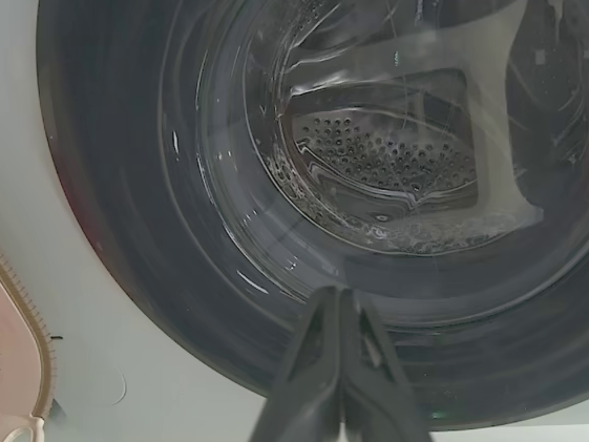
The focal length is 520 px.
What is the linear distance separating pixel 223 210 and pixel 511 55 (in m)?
0.222

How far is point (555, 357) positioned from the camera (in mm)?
351

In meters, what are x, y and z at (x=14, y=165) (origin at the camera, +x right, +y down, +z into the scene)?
(-0.208, -0.041, 0.389)

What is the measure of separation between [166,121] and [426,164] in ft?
0.601

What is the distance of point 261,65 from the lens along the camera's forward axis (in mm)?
344

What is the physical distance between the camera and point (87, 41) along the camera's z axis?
29.2 cm

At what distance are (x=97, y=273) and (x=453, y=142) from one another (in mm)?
306

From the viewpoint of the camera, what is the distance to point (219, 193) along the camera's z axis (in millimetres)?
372

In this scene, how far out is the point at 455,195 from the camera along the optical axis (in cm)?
36.7

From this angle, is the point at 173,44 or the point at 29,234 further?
the point at 29,234

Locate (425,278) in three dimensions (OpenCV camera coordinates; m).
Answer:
(0.106, 0.047, 0.398)

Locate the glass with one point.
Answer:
(416, 129)

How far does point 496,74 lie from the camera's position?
317mm

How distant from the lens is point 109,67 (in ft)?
0.989

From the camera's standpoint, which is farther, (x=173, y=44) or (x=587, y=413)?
(x=587, y=413)

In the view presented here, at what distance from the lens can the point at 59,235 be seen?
422 millimetres
